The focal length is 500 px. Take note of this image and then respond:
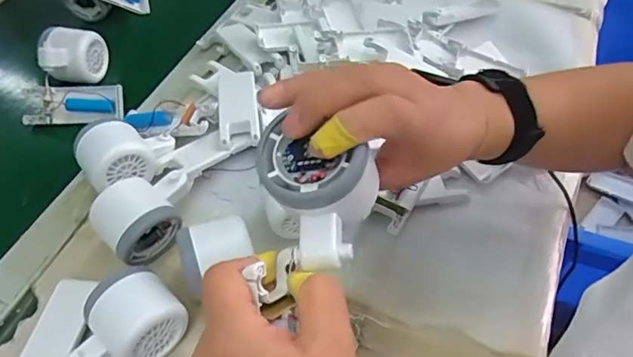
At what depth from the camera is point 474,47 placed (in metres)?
0.577

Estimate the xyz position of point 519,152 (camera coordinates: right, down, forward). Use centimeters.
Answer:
(14.2, -1.8, 34.9)

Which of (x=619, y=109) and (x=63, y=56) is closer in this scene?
(x=619, y=109)

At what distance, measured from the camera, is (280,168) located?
261 mm

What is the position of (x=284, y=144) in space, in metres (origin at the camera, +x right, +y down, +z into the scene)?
(-0.017, -0.018, 0.264)

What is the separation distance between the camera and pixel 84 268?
42.4 centimetres

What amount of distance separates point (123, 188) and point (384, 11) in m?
0.365

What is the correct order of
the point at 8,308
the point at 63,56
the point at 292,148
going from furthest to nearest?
the point at 63,56 → the point at 8,308 → the point at 292,148

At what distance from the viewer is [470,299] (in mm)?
413

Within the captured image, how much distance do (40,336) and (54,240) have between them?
94mm

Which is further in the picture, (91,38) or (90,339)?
(91,38)

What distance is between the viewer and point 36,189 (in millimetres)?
646

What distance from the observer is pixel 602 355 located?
0.838 ft

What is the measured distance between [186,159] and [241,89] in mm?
101

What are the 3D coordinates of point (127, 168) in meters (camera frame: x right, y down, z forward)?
(-0.166, -0.009, 0.439)

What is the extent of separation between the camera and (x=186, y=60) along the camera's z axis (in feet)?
1.923

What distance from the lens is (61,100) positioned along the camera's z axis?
523 mm

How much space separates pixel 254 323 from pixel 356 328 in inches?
8.01

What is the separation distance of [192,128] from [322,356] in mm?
322

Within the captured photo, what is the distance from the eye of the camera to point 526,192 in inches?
18.75

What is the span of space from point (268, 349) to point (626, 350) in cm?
17.9

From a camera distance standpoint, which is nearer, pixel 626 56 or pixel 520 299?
pixel 520 299

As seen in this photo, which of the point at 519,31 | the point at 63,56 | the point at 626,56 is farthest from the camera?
the point at 626,56
